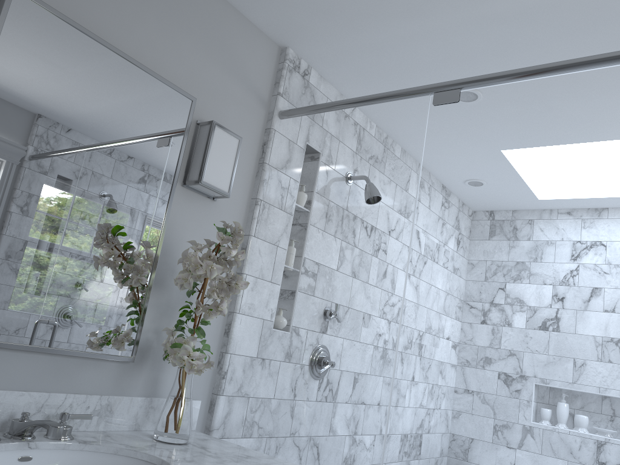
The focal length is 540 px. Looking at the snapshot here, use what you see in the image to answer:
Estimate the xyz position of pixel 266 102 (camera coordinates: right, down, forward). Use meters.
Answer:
(-0.19, -0.58, 2.37)

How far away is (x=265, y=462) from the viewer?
5.47 feet

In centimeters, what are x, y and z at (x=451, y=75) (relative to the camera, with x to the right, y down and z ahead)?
(64, -71, 244)

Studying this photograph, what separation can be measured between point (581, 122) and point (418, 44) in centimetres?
411

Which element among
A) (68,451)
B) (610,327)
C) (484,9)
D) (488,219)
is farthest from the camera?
(488,219)

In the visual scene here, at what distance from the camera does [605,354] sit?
204 inches

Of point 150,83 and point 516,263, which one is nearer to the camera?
point 150,83

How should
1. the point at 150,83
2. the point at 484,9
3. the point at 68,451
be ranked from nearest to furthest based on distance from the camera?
the point at 68,451 < the point at 150,83 < the point at 484,9

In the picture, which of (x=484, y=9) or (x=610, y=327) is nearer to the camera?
(x=484, y=9)

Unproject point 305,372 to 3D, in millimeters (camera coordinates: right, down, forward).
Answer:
(-41, 1265, 4865)

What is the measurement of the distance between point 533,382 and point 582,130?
2.64 meters

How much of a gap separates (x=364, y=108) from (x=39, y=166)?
5497 mm

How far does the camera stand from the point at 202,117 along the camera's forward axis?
2.07 metres

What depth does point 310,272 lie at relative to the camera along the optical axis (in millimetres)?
5512

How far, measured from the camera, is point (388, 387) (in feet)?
16.6

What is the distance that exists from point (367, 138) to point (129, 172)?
16.5 feet

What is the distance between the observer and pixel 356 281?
5.55 metres

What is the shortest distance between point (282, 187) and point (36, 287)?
4.64 m

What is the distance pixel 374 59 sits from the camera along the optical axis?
241 centimetres

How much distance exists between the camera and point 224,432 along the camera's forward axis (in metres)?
4.56

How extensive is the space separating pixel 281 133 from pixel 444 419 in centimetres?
369

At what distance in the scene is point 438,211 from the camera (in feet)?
21.2

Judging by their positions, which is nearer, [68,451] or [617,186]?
[68,451]
